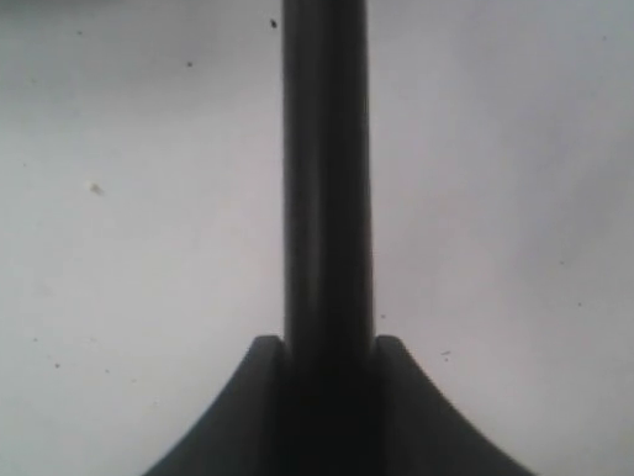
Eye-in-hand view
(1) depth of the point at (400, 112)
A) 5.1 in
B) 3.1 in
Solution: A)
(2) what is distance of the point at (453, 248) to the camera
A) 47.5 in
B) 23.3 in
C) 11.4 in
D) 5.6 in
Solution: D)
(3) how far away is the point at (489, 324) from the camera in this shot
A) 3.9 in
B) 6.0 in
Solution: B)
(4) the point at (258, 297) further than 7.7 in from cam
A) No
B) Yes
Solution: A)
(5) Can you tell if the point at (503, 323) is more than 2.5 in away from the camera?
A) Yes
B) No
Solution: A)
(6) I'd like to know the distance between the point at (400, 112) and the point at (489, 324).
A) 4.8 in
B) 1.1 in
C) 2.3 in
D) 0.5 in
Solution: C)
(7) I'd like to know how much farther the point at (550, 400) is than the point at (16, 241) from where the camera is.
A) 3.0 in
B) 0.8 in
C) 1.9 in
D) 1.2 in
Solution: D)
